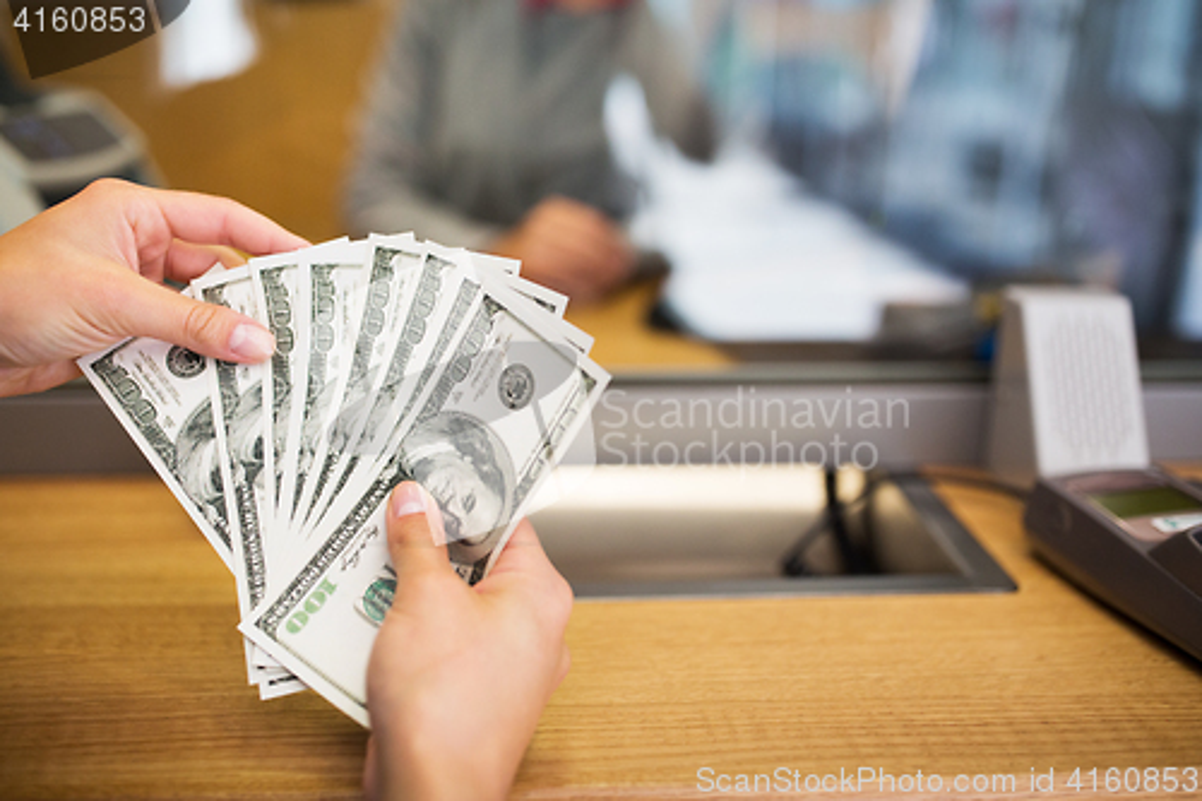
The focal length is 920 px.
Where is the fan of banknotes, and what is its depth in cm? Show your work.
Position in the image: (354, 431)
Edges: (210, 542), (542, 287)
Span in pixels = √((542 - 210)² + (542 - 287)²) = 419 px
Actual span ≈ 15.4 cm
Distance = focal length · actual span / span in pixels = 920 · 15.4 / 419 = 33.8 cm
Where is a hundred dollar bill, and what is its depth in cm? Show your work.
Position in the image: (462, 472)
Edges: (294, 669), (558, 337)
Span in pixels = √((558 - 294)² + (669 - 337)²) = 424 px
Actual span ≈ 15.6 cm
Distance = focal length · actual span / span in pixels = 920 · 15.6 / 424 = 33.8 cm
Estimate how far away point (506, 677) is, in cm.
29.7
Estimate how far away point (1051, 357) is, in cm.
49.2
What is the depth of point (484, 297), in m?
0.342
